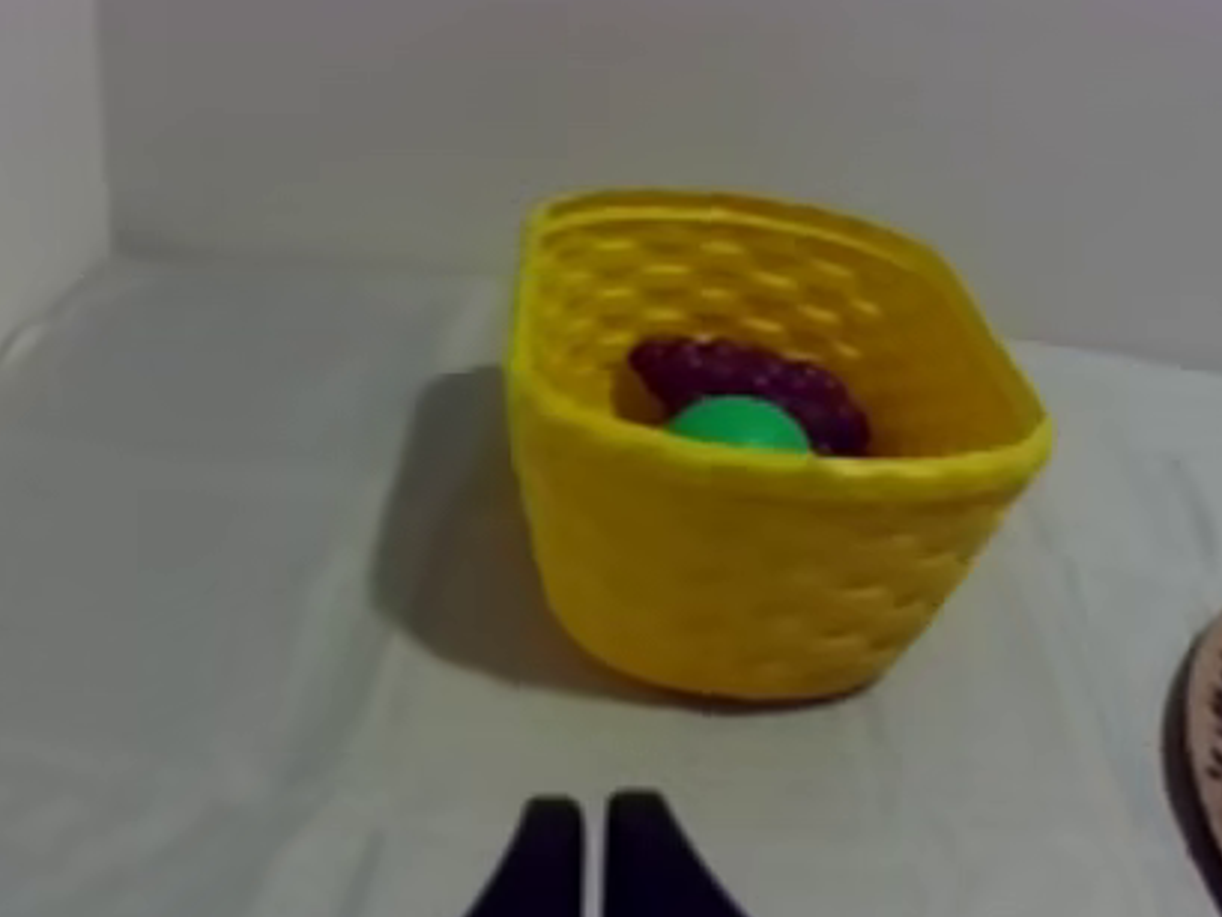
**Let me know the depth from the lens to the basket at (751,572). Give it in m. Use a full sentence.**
The camera is separated from the basket at (751,572) by 0.347 meters.

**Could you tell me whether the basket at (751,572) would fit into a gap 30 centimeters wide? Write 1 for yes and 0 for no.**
1

